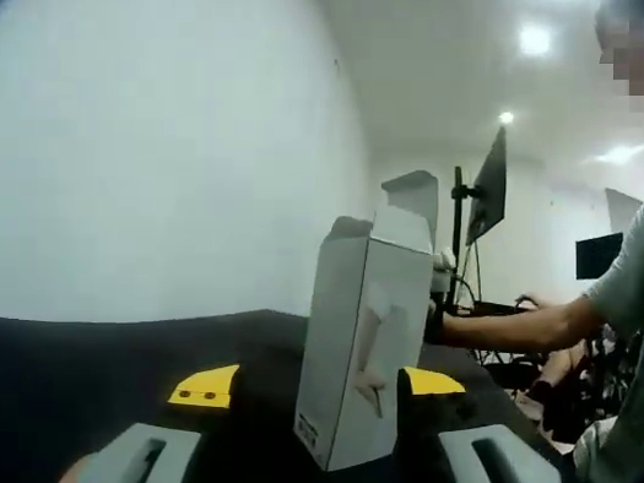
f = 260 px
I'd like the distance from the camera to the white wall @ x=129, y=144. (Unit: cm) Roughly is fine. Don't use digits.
thirty-seven centimetres
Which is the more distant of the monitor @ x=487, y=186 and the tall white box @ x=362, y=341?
the monitor
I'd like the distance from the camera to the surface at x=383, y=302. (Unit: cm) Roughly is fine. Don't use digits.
seventeen centimetres
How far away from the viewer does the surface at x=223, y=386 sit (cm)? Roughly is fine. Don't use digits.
eight centimetres
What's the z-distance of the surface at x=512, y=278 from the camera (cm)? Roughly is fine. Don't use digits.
two hundred five centimetres
